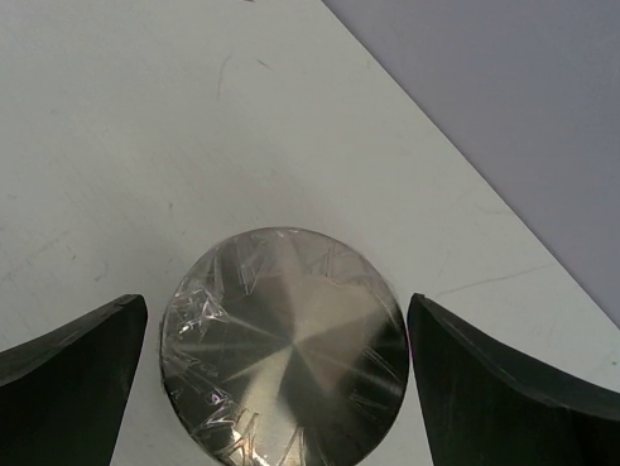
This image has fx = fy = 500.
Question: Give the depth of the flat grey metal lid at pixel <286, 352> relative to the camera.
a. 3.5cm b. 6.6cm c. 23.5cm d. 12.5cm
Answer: d

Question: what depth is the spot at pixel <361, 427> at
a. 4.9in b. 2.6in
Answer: a

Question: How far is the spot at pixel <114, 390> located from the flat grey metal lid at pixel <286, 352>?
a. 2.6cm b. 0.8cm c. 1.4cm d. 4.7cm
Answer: d

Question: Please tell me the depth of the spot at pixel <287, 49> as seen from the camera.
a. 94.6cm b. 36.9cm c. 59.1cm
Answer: b

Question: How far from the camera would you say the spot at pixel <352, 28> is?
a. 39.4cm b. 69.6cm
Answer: a

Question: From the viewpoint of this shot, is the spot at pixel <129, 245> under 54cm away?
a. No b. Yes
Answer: b

